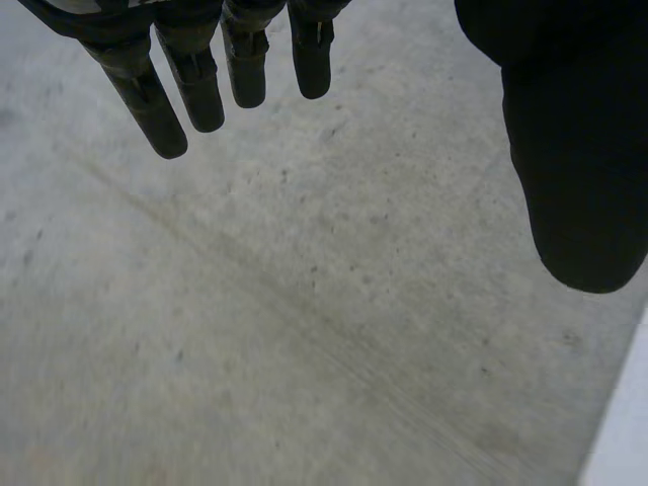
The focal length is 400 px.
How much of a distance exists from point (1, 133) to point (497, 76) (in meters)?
0.941

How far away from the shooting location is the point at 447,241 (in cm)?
62.4

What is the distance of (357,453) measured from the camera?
19.01 inches

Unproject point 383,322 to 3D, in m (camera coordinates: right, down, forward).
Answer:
(0.082, 0.107, 0.559)

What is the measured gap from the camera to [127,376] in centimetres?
51.3

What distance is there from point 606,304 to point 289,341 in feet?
1.545

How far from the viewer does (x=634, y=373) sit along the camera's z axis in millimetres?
513

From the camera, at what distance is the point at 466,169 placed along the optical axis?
0.690 m

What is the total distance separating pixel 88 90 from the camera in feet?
2.470

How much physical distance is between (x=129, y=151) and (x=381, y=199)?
44.2 cm

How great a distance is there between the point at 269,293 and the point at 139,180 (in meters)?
0.301

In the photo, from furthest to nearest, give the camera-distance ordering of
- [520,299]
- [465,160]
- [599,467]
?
[465,160] → [520,299] → [599,467]

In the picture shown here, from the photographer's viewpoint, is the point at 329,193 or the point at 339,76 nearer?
the point at 329,193

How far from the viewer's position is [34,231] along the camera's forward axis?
0.605 m

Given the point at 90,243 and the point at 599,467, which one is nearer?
the point at 599,467

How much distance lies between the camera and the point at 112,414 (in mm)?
491

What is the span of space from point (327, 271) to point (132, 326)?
0.282 meters

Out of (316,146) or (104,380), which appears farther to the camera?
(316,146)

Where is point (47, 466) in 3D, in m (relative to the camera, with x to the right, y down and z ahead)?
(-0.326, 0.258, 0.463)

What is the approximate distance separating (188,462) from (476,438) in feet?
1.159

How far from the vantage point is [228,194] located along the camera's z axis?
65.0 centimetres

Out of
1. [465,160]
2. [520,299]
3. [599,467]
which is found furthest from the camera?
[465,160]

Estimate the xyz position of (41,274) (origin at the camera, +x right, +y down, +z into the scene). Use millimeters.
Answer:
(-413, 42, 572)
